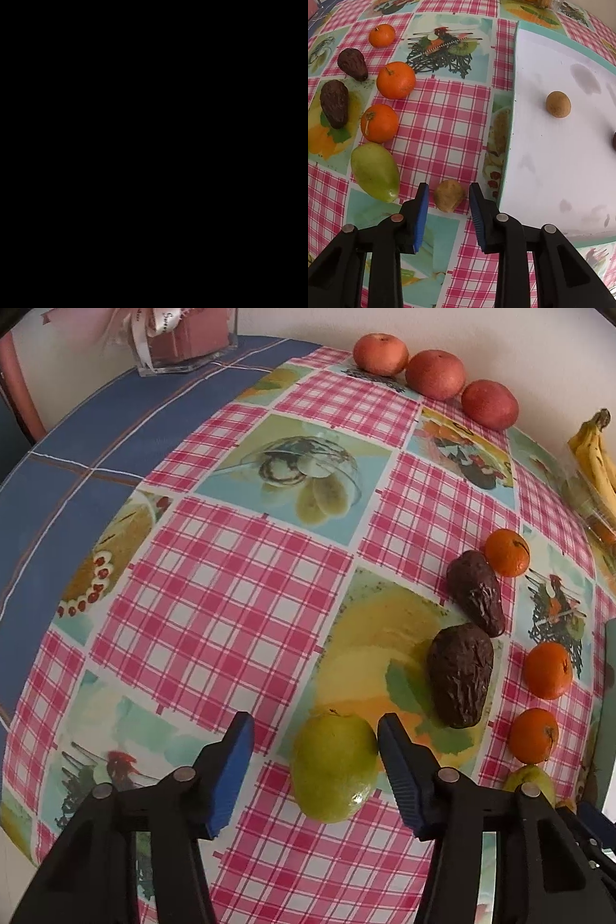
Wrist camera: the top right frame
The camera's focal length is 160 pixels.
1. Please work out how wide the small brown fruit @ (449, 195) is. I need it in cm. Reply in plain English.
The small brown fruit @ (449, 195) measures 2.6 centimeters across.
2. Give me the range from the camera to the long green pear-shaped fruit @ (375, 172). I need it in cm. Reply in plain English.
Seen from the camera, the long green pear-shaped fruit @ (375, 172) lies at a depth of 11.3 centimeters.
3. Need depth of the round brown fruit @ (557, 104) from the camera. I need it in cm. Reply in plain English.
The round brown fruit @ (557, 104) lies at roughly 12.3 centimeters from the camera.
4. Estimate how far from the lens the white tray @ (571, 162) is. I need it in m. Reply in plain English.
Along the camera's viewing axis, the white tray @ (571, 162) is 0.131 meters out.
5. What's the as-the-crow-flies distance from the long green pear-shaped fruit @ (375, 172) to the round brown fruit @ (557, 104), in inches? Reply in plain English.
As the crow flies, the long green pear-shaped fruit @ (375, 172) to the round brown fruit @ (557, 104) is 6.6 inches.
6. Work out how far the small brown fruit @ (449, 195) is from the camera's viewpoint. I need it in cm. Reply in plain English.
The camera is separated from the small brown fruit @ (449, 195) by 11.7 centimeters.
